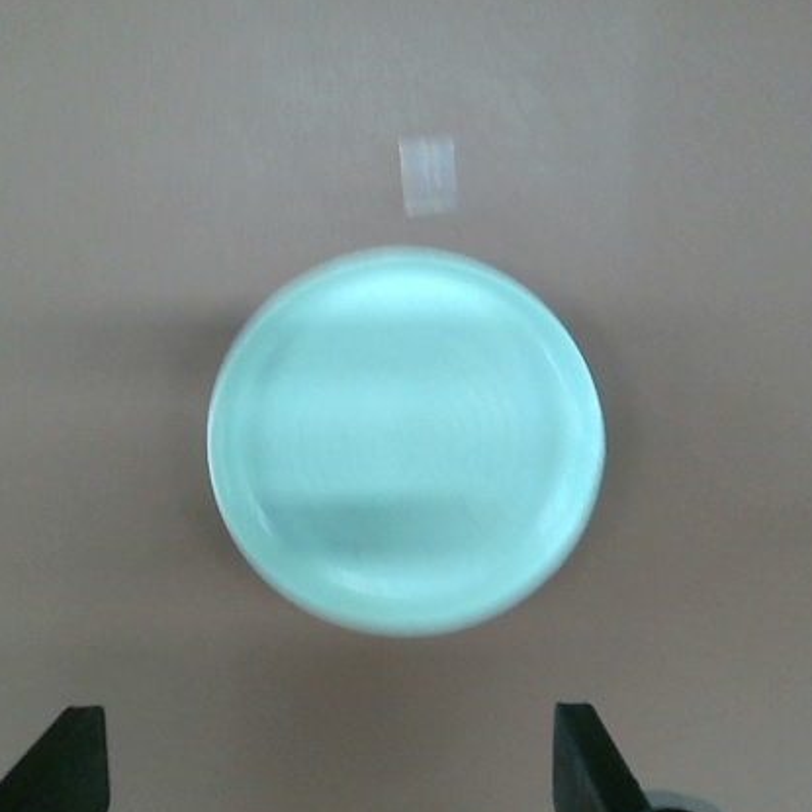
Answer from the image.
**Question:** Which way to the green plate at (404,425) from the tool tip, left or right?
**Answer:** right

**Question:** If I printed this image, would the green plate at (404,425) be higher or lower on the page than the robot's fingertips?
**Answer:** higher

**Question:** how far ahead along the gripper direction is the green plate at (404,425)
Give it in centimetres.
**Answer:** 21

